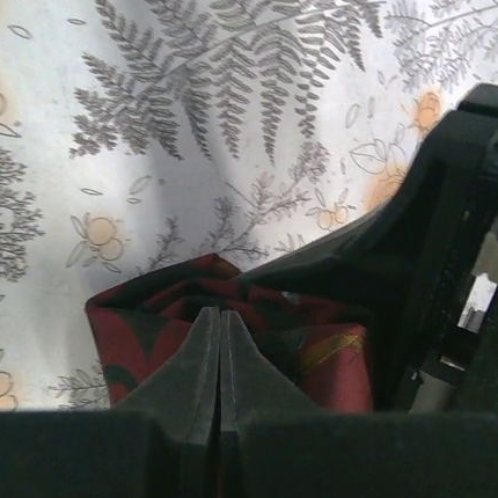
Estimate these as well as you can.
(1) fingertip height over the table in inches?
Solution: I'd estimate 2 inches.
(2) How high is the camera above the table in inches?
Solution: The camera is at 7 inches.
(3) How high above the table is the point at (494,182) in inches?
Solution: It's 5 inches up.
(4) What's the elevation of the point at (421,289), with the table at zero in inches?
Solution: Its height is 4 inches.
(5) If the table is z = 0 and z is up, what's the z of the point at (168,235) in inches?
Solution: Its height is 0 inches.
